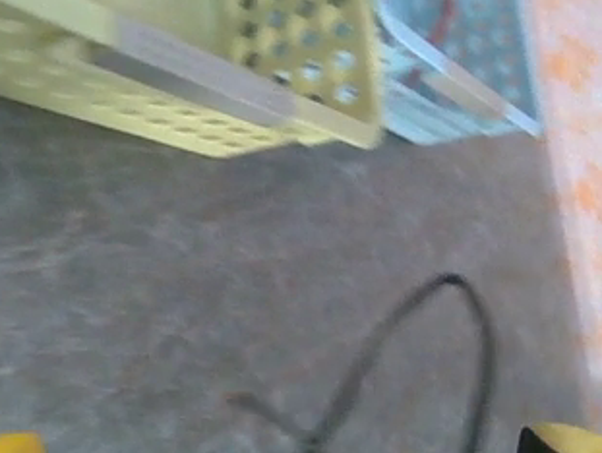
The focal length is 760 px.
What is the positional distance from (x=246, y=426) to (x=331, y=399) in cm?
6.7

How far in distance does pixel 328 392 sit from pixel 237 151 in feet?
0.44

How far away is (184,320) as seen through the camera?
31.4 centimetres

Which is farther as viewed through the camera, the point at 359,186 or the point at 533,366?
the point at 533,366

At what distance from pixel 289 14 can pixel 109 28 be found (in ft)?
0.53

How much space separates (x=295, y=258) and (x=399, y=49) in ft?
0.38

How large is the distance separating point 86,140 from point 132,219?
0.119 ft

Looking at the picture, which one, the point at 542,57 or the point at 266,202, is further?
the point at 542,57

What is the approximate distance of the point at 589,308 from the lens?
77.6 cm

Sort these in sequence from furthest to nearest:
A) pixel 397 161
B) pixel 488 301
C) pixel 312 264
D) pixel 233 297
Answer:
pixel 488 301 > pixel 397 161 > pixel 312 264 > pixel 233 297

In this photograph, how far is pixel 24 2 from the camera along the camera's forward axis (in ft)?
0.56

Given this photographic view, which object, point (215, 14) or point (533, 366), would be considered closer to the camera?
point (215, 14)

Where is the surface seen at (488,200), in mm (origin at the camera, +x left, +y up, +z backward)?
(-150, 21, -614)

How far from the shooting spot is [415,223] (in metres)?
0.50

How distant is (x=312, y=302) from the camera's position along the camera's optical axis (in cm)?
39.1

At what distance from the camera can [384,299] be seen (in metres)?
0.45

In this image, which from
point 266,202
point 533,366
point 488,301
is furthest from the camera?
point 533,366

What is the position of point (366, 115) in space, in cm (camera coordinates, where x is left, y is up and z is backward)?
(-2.6, 4.5, -30.8)

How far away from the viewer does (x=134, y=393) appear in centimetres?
28.6

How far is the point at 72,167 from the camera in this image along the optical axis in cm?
28.0

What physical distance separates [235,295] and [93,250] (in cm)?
8.1

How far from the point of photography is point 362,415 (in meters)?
0.41

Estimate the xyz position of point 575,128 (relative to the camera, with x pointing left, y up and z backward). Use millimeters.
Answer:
(-284, 102, -794)
